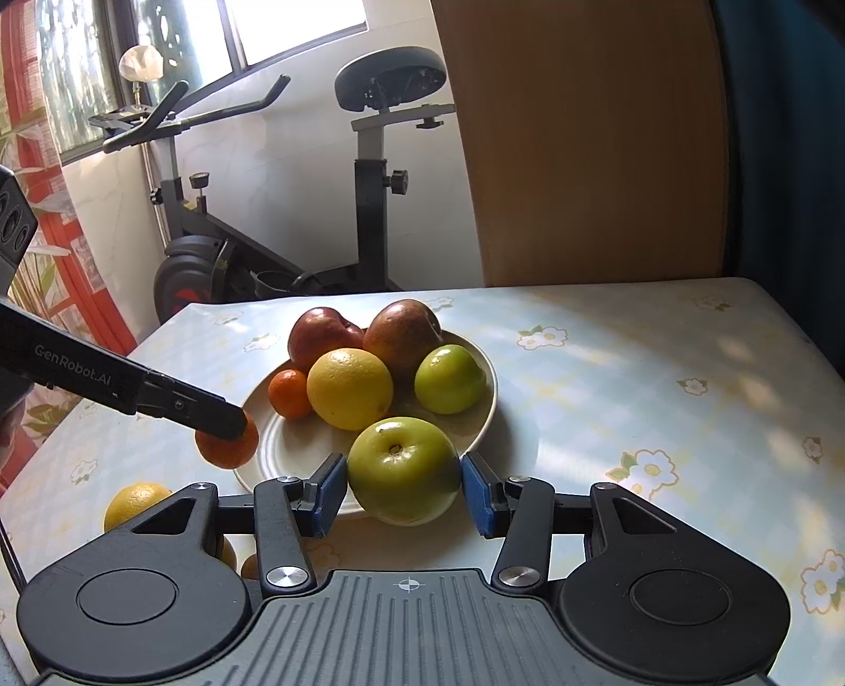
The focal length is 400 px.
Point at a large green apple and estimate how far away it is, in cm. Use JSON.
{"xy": [403, 463], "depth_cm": 13.1}
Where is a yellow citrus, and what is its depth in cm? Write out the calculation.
Pixel: (350, 384)
Endpoints: (313, 407), (387, 368)
Span in pixels = sqrt((387 - 313)^2 + (407 - 368)^2) = 84 px
Physical span ≈ 5.6 cm
Depth = focal length * physical span / span in pixels = 400 * 5.6 / 84 = 26.7 cm
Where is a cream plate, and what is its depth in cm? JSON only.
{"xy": [291, 446], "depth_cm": 28.1}
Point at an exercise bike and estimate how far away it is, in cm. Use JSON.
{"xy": [212, 263], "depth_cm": 93.0}
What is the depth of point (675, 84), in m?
0.252
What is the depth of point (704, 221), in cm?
33.2
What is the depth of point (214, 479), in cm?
27.2
